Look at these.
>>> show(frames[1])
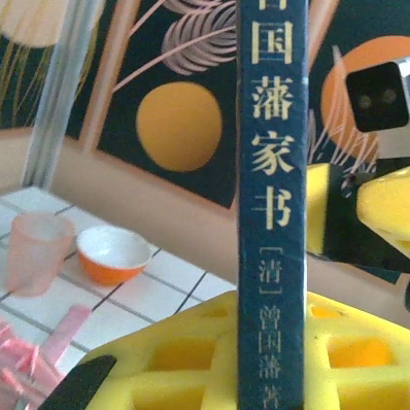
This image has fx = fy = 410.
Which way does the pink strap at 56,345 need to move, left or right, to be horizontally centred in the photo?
Right.

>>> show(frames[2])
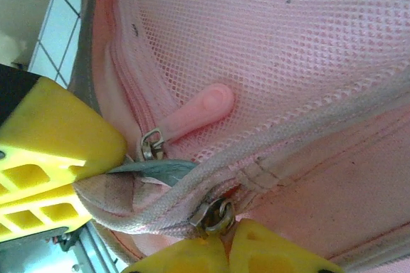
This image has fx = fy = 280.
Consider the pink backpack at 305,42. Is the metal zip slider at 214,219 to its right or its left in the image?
Left.

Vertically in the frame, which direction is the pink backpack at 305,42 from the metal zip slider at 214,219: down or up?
Up.

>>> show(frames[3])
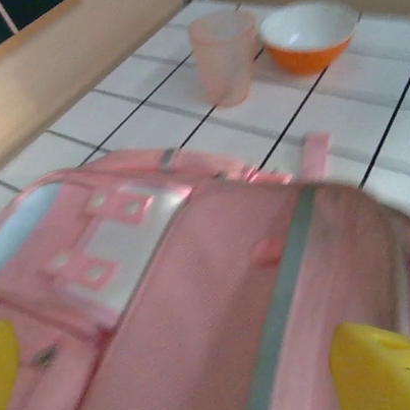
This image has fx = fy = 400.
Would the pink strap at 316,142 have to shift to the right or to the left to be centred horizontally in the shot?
Left.

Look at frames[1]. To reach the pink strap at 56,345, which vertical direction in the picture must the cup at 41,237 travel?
Down.

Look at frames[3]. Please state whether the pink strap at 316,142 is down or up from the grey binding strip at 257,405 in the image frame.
Up.

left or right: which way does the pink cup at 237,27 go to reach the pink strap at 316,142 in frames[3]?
Right.

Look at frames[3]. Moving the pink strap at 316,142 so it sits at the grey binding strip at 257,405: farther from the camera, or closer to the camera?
Closer.

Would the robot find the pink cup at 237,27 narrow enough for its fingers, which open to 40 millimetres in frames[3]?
No.

